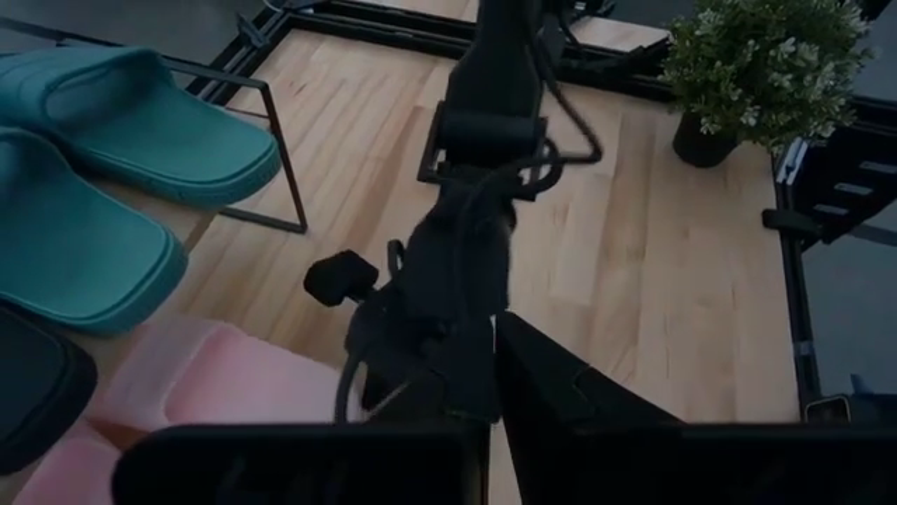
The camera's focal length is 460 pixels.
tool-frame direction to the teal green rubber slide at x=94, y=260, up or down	down
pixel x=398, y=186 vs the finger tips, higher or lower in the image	higher
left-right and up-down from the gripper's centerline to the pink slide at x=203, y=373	left 242 mm / down 190 mm
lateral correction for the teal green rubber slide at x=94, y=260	left
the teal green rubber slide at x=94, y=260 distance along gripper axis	159 mm
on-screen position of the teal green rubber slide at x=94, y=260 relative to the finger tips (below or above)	above
